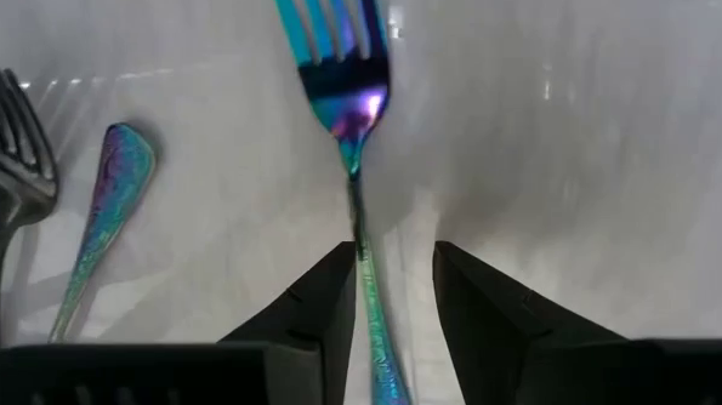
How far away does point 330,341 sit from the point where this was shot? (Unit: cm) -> Approx. 6.2 cm
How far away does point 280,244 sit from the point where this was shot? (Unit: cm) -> Approx. 12.9 cm
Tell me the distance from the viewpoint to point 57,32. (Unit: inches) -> Approx. 4.7 in
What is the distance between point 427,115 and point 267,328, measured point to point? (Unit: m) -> Approx. 0.071 m
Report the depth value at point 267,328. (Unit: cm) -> Approx. 6.2 cm
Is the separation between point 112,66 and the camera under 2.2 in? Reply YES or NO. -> NO
